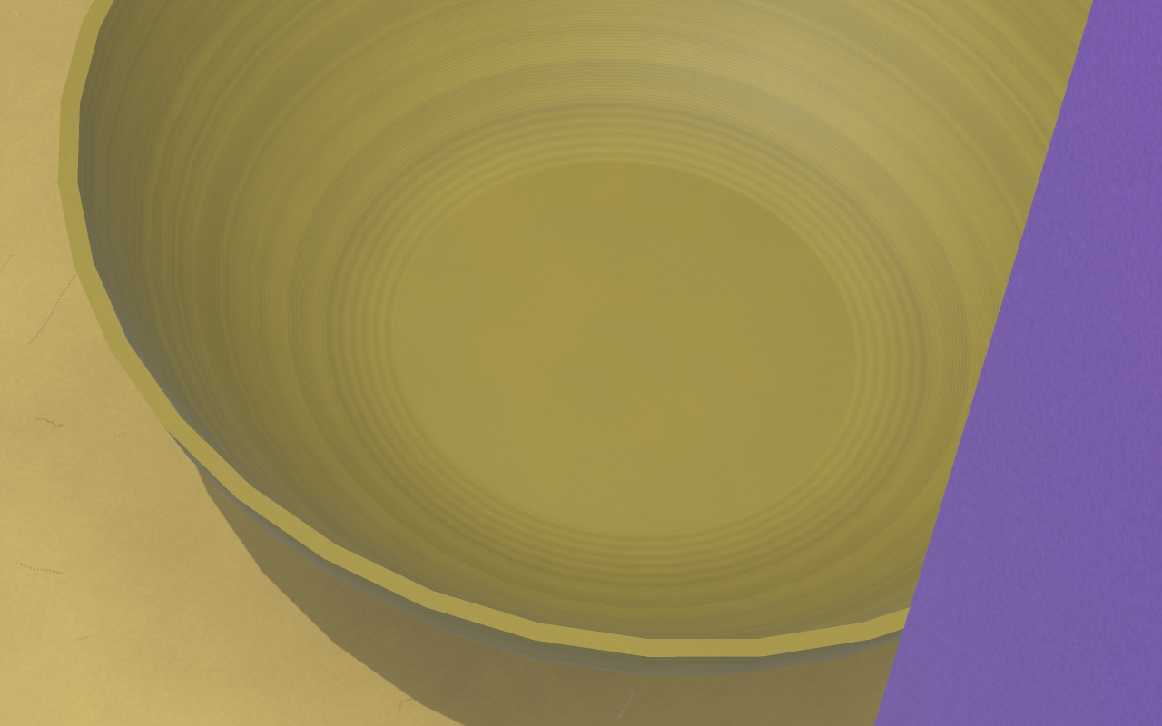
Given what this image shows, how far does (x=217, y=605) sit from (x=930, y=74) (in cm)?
15.7

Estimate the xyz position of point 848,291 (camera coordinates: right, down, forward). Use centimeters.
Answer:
(4.6, -1.2, 62.2)

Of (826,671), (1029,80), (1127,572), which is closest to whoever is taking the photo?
(1127,572)

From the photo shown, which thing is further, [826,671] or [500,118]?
[500,118]

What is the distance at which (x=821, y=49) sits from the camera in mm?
637

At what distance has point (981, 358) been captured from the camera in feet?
1.990

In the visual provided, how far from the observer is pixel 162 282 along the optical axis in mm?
578

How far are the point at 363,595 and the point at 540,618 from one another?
35 mm

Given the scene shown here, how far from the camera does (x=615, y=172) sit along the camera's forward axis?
24.92 inches

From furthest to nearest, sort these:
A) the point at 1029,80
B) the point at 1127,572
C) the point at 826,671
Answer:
the point at 1029,80, the point at 826,671, the point at 1127,572

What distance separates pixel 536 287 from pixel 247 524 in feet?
0.220

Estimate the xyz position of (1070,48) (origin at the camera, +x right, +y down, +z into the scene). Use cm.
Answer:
(8.3, -5.3, 61.4)

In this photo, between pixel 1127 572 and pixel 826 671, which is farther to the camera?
pixel 826 671

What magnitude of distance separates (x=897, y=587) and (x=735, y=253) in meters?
0.083

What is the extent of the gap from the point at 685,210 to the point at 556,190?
0.023 meters

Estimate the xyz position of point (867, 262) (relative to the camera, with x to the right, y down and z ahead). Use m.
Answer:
(0.049, -0.017, 0.625)

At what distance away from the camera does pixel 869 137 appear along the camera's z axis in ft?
2.077

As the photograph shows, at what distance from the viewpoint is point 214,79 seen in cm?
60.4

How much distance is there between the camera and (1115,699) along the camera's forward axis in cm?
35.7

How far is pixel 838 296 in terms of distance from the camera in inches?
24.45

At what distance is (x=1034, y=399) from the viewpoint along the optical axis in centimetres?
36.4

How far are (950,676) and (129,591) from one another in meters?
0.208

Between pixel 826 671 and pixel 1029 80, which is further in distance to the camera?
pixel 1029 80
